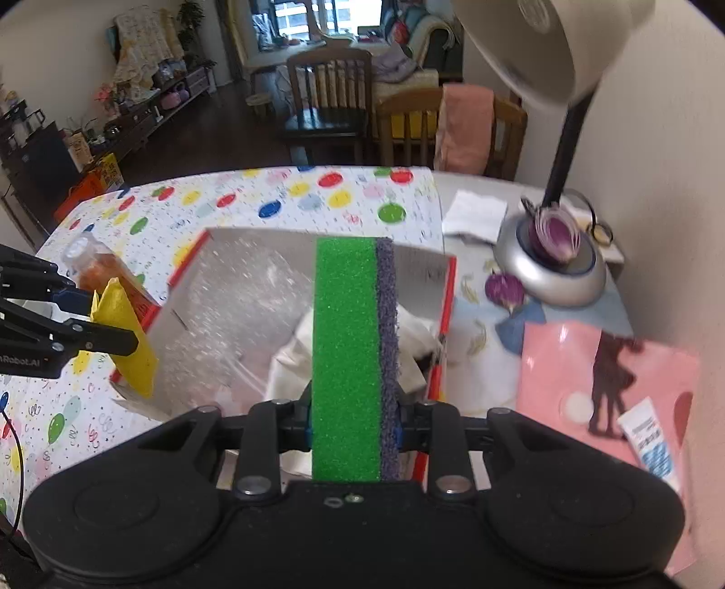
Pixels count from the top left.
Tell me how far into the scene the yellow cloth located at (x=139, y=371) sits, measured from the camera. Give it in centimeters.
about 20.8cm
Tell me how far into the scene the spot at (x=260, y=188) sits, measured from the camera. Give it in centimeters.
about 59.0cm
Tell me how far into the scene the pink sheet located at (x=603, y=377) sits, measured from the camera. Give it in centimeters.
about 30.2cm
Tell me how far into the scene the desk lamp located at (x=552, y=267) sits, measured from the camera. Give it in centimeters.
about 38.2cm
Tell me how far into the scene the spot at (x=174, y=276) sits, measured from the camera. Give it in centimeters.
about 32.2cm
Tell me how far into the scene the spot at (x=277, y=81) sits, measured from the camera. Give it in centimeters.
about 215.9cm
